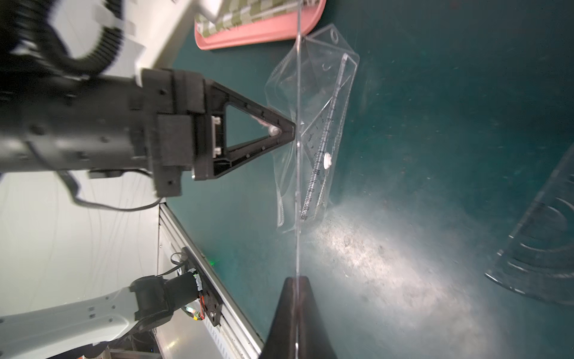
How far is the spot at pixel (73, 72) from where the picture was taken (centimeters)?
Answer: 10.0
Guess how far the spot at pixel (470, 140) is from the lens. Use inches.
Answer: 6.0
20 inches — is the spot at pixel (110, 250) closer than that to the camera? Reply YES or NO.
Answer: NO
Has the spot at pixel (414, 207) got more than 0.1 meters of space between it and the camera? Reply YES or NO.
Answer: YES
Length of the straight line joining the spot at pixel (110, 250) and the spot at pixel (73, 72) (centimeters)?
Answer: 71.3
